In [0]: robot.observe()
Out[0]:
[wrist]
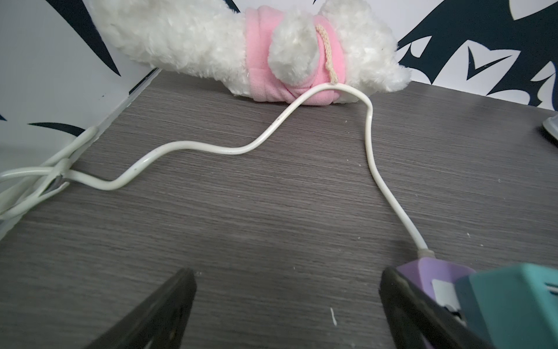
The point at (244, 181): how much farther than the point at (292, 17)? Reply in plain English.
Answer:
Seen from the camera, the point at (244, 181) lies further off than the point at (292, 17) by about 4.1 cm.
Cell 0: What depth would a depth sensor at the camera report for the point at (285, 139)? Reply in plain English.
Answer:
The range from the camera to the point at (285, 139) is 23.1 cm.
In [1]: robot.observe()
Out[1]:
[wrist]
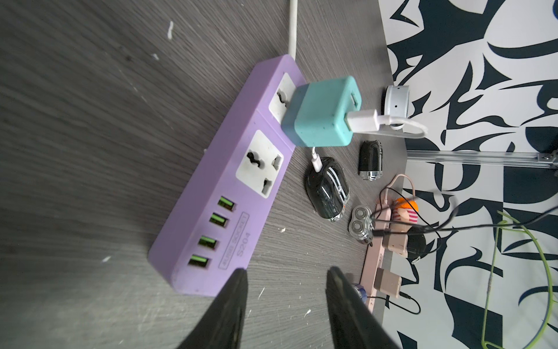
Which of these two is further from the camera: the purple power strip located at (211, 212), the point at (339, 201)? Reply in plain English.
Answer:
Of the purple power strip located at (211, 212) and the point at (339, 201), the one sitting further away is the point at (339, 201).
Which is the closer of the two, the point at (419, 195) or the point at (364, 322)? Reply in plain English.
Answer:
Between the point at (419, 195) and the point at (364, 322), the one that comes first in depth is the point at (364, 322).
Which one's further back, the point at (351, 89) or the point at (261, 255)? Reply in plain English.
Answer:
Checking the point at (351, 89) against the point at (261, 255), the farther from the camera turns out to be the point at (261, 255).
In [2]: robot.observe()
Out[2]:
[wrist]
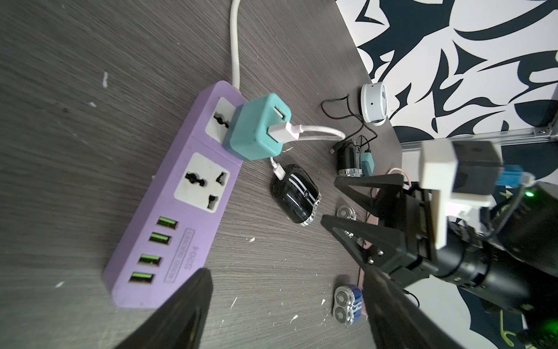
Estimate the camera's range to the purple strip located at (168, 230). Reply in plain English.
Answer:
The distance from the camera to the purple strip located at (168, 230) comes out to 12.9 cm.
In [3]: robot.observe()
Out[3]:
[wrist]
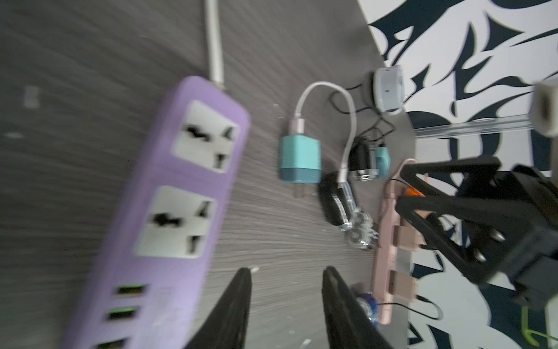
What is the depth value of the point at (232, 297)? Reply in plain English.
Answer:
The point at (232, 297) is at a depth of 8.1 cm.
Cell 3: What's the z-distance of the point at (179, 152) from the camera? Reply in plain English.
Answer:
In camera coordinates, the point at (179, 152) has a depth of 11.0 cm.
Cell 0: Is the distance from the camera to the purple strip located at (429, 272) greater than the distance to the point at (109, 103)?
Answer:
No.
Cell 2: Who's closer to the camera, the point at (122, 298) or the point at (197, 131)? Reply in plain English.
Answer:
Depth-wise, of the point at (122, 298) and the point at (197, 131), the nearer is the point at (122, 298).
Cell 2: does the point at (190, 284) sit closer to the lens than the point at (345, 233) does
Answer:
Yes.
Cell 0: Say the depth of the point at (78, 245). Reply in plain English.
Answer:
The point at (78, 245) lies at roughly 14.6 cm from the camera.
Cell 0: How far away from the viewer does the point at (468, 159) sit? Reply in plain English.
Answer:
The point at (468, 159) appears at a camera distance of 25.9 cm.
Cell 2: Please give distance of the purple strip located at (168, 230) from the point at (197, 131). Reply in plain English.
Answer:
distance from the purple strip located at (168, 230) to the point at (197, 131) is roughly 6.6 cm
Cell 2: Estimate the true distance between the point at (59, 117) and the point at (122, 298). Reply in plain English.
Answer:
The distance from the point at (59, 117) to the point at (122, 298) is 10.4 cm.
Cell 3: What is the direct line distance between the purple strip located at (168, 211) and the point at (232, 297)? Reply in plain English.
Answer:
The direct distance between the purple strip located at (168, 211) and the point at (232, 297) works out to 5.5 cm.
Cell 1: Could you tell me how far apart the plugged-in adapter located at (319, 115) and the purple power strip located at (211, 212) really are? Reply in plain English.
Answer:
The distance separating the plugged-in adapter located at (319, 115) and the purple power strip located at (211, 212) is roughly 8.4 cm.
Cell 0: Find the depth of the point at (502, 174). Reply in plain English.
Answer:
The distance from the camera to the point at (502, 174) comes out to 25.0 cm.
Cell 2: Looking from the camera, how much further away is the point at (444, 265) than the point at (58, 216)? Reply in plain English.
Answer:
Taking the point at (58, 216) as the reference, the point at (444, 265) is farther away by 7.3 cm.
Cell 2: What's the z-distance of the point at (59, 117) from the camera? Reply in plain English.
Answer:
The depth at the point at (59, 117) is 11.6 cm.
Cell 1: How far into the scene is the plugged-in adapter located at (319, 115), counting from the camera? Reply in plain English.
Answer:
From the lens, the plugged-in adapter located at (319, 115) is about 12.3 cm away.
